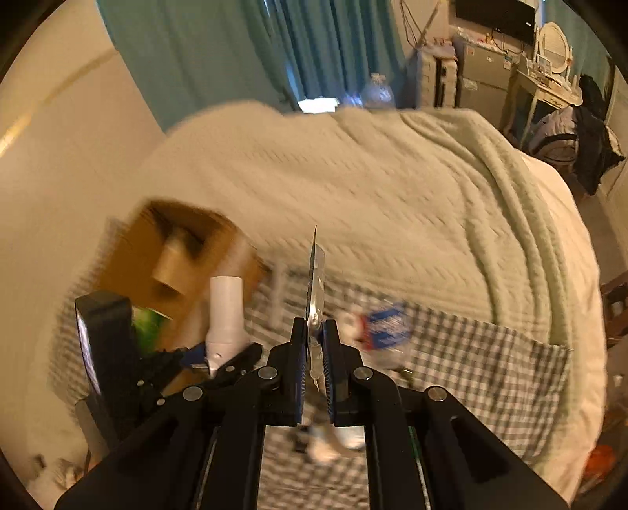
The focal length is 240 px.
The spot at pixel (307, 450) has a depth from the camera of 23.3 cm.
From the viewpoint of this photo, the spot at pixel (152, 304) is 37.4 cm away.
Straight-line distance, the spot at pixel (152, 304) to the spot at pixel (373, 441): 45.7 cm.
